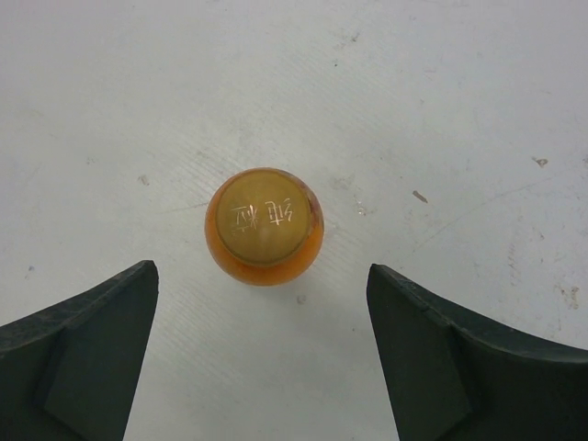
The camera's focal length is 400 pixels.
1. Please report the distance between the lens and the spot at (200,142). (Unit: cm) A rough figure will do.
~28 centimetres
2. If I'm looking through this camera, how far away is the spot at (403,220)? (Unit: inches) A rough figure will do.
~11 inches
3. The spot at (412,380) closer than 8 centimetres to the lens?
no
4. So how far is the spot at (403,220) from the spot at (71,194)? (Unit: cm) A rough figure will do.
~23 centimetres
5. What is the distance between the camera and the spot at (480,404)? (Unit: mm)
~73 millimetres
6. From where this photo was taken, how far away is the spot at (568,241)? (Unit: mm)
~292 millimetres
